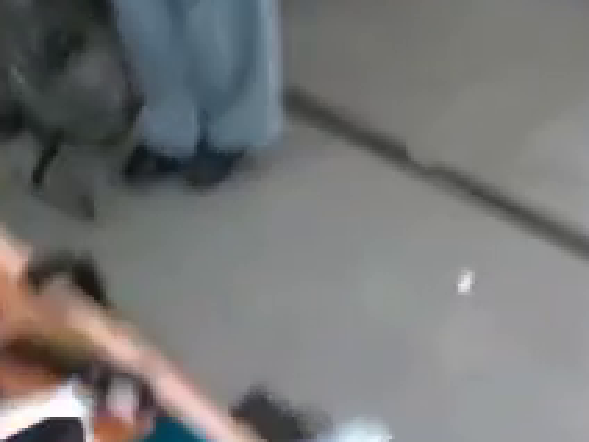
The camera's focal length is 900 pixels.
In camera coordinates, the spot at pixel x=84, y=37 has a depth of 2.3 meters.
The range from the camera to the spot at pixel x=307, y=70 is 2.8 meters.
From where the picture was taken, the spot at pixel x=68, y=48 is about 2.3 meters away.
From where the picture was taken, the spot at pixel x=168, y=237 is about 2.2 meters away.
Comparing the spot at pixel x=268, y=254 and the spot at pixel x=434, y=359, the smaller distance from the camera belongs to the spot at pixel x=434, y=359.
